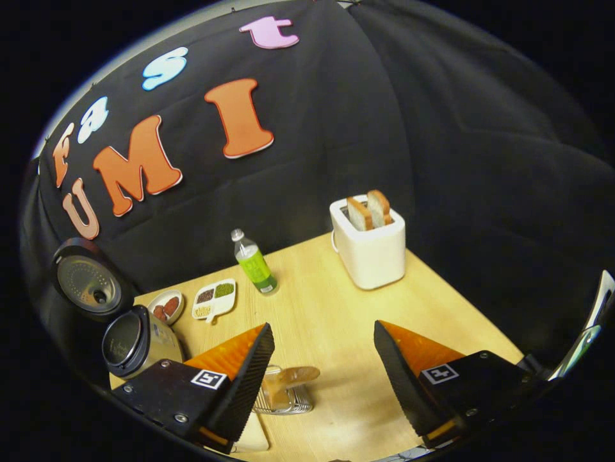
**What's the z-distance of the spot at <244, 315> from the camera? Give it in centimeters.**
about 46.7 cm

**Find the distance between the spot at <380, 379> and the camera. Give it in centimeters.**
about 22.6 cm

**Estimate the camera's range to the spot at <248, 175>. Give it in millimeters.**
about 645 mm

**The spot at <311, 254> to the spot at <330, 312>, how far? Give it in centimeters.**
about 27.2 cm

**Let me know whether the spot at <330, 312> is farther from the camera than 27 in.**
nope

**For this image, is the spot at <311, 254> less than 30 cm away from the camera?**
nope

